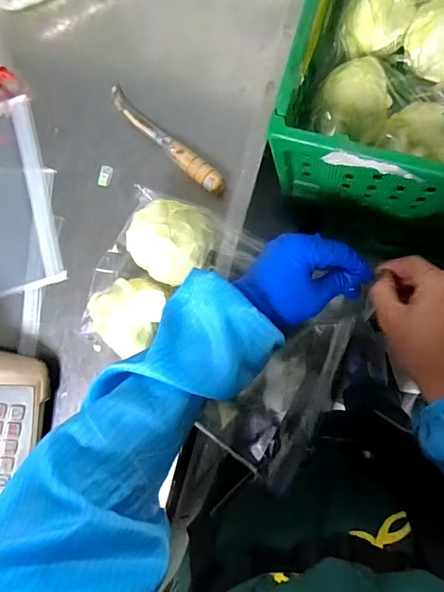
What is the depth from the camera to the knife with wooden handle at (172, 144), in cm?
55.2
